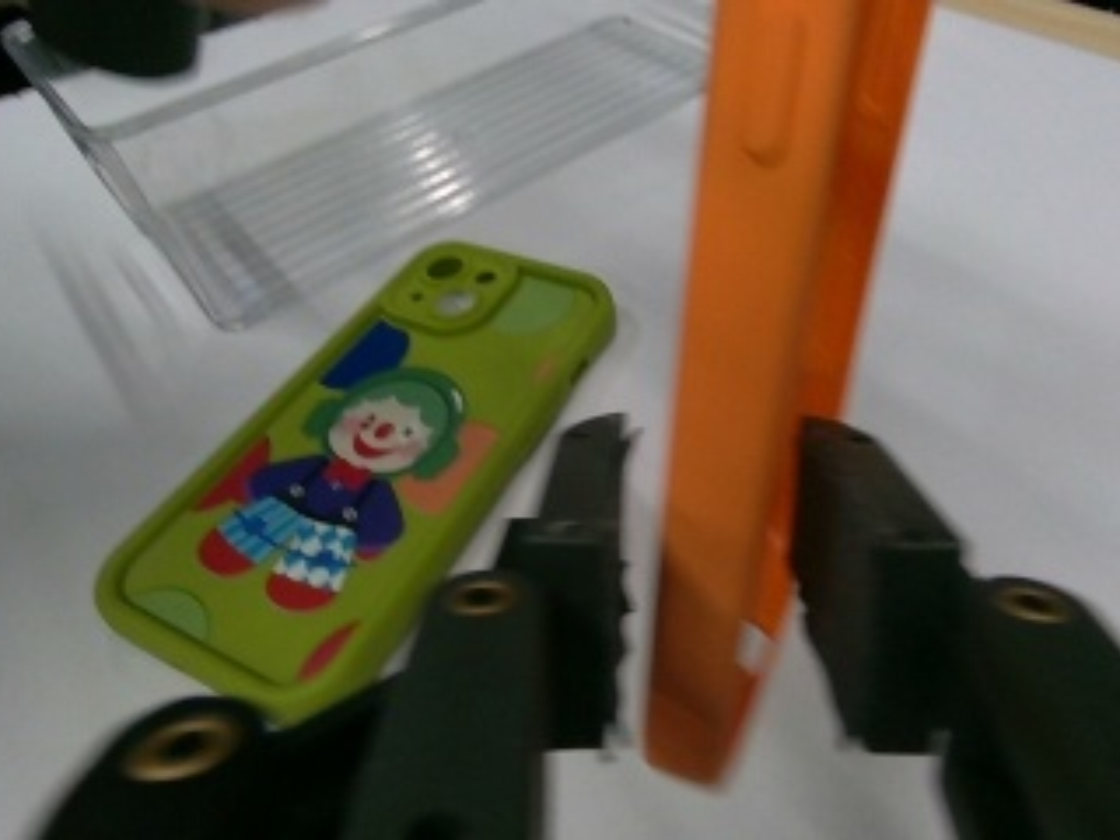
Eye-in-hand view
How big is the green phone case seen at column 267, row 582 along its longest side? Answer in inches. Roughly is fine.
Roughly 6 inches.

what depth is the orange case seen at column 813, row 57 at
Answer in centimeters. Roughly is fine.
About 6 centimeters.

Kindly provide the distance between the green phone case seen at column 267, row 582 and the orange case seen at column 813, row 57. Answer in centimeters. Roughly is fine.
Around 17 centimeters.

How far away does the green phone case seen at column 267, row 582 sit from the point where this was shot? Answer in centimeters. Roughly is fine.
About 18 centimeters.

